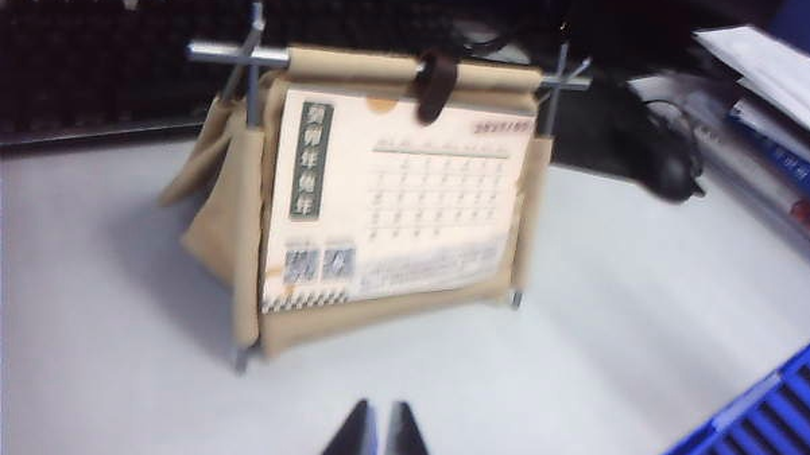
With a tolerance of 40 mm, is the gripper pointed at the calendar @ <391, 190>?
no
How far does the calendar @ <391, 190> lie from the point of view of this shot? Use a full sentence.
From the look of it, the calendar @ <391, 190> is 334 mm from the camera.
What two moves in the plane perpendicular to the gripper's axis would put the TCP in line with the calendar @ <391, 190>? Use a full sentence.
Aligning the claw with the calendar @ <391, 190> in the end effector's frame takes 21 mm left and 94 mm down.
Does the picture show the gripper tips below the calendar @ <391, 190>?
Yes.
